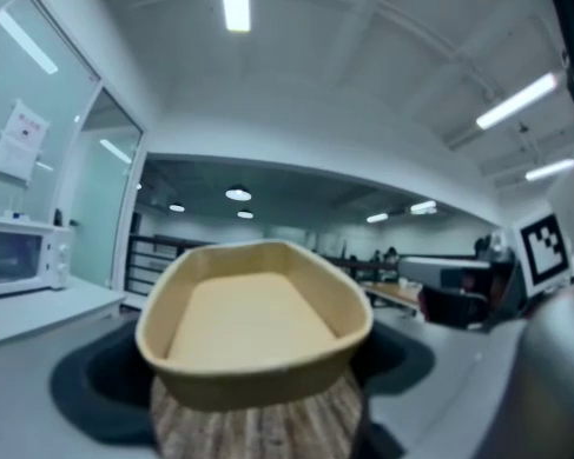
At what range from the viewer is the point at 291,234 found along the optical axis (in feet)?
21.548

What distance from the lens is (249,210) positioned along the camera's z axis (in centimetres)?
631.7

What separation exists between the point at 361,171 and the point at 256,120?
157.9cm

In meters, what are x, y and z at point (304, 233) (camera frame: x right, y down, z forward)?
(0.659, 0.154, 6.653)

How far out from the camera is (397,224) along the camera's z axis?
286.64 inches

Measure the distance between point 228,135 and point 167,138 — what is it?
840mm

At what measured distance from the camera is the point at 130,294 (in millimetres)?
1697

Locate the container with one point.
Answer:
[253, 321]

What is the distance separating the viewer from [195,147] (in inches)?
76.27

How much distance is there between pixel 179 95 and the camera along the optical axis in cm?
197.0

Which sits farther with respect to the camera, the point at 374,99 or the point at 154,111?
the point at 374,99

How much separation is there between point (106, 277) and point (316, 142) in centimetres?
311.2

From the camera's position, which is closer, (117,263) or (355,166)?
(117,263)

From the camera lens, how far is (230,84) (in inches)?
84.01

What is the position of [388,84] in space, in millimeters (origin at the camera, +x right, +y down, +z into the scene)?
(1786, -2361, 2340)

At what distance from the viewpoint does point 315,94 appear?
2.375 metres

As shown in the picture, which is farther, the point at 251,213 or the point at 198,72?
the point at 251,213

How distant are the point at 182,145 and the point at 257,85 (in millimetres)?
1471
